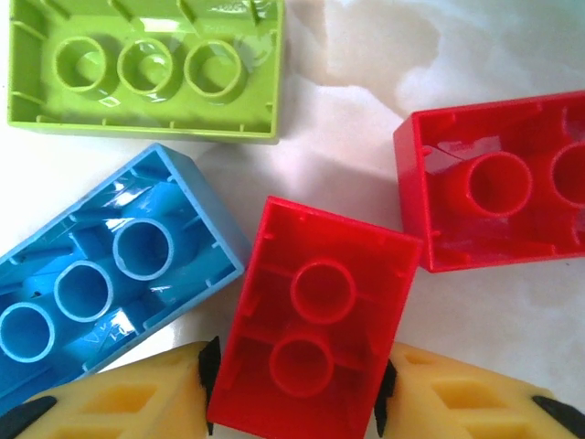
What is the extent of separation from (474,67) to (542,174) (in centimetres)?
3.6

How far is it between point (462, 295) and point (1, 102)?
13.4cm

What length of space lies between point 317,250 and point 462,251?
0.103 ft

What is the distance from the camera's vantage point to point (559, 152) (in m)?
0.069

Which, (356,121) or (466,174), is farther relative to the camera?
(356,121)

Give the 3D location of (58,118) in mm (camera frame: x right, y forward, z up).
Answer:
(-60, 91, 27)

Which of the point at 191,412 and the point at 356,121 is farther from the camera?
the point at 356,121

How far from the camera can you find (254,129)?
88 mm

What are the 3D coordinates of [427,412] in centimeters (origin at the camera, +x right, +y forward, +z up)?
(2.3, 6.0, -3.2)

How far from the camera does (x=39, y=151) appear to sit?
9.8 cm

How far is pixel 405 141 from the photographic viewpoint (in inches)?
3.05

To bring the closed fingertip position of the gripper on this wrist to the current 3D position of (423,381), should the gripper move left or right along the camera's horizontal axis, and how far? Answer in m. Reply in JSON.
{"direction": "right", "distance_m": 0.024}

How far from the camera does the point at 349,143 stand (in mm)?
93

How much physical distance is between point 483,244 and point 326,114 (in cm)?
4.9

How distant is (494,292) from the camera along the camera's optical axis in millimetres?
91

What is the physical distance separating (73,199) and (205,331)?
51 mm

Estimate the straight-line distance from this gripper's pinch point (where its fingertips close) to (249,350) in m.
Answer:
0.018

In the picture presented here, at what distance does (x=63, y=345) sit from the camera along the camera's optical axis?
8.2 centimetres

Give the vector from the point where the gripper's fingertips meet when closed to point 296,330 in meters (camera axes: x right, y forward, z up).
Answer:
(0.000, -0.018, 0.013)

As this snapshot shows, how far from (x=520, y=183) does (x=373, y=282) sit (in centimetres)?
3.5

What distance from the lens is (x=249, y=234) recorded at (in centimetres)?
9.5

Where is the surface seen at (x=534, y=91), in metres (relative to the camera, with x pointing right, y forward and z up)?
(0.061, 0.089, 0.033)

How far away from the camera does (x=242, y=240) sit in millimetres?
86
